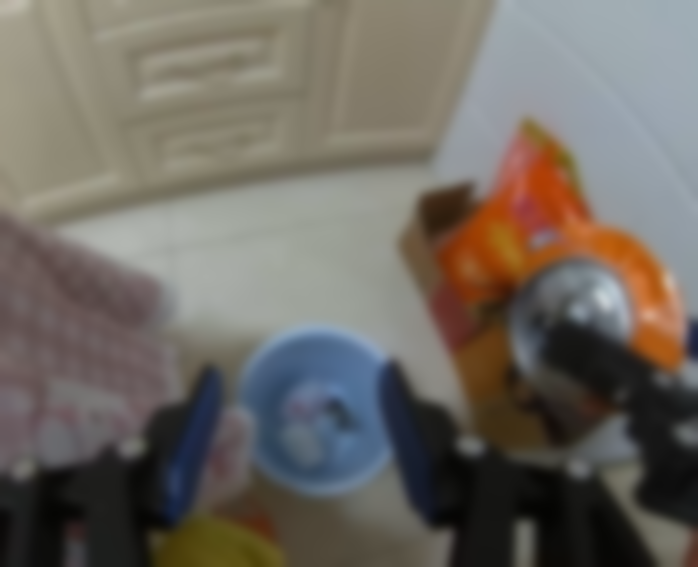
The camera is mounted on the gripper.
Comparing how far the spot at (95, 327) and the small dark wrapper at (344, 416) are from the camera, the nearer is the spot at (95, 327).
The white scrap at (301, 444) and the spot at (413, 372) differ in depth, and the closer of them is the white scrap at (301, 444).
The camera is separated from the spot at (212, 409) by 10.0 cm.
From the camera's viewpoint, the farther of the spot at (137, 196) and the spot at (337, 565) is the spot at (137, 196).
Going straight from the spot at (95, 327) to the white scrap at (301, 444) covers 54.8 cm.
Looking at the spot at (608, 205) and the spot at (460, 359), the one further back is the spot at (460, 359).
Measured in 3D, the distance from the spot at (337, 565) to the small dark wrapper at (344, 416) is 32.6 cm.
